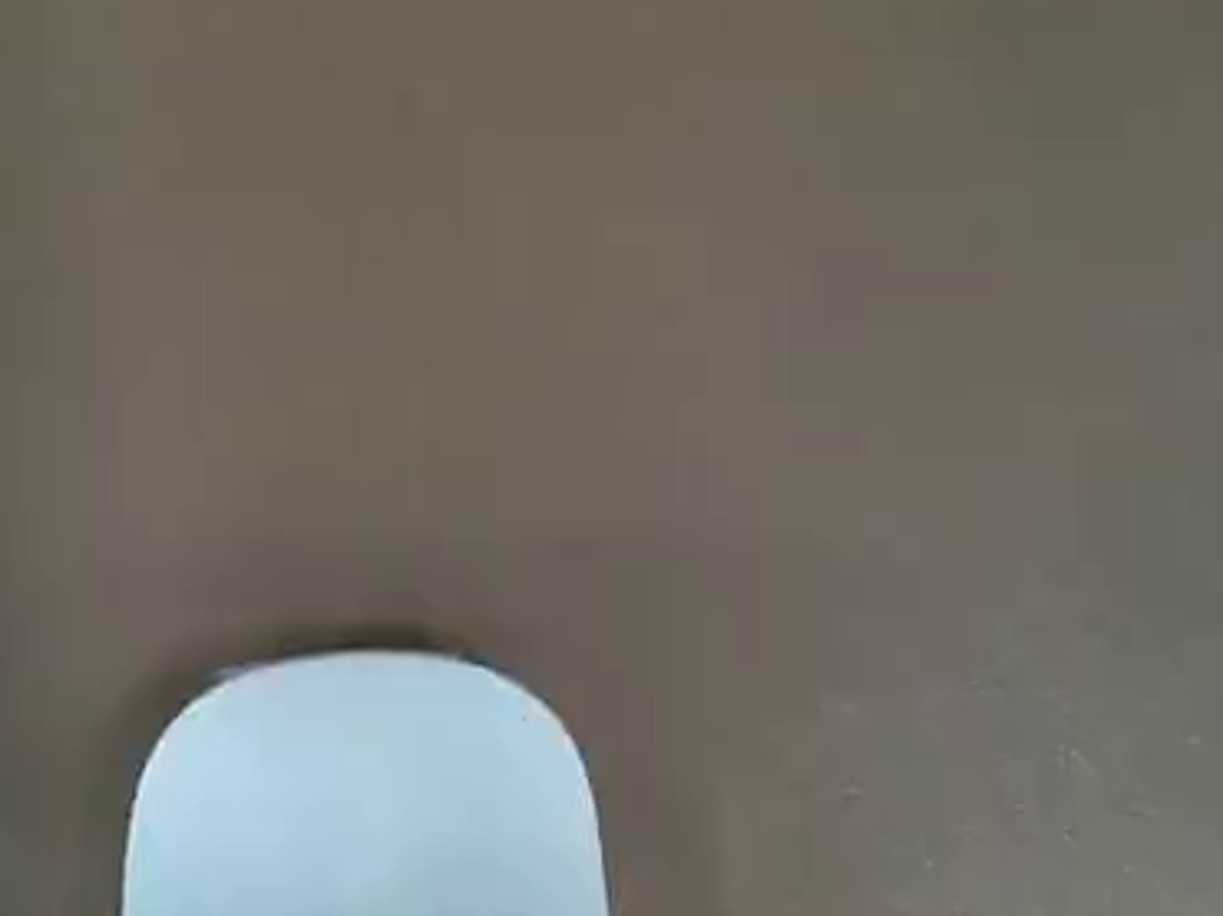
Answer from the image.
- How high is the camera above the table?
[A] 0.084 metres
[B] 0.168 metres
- B
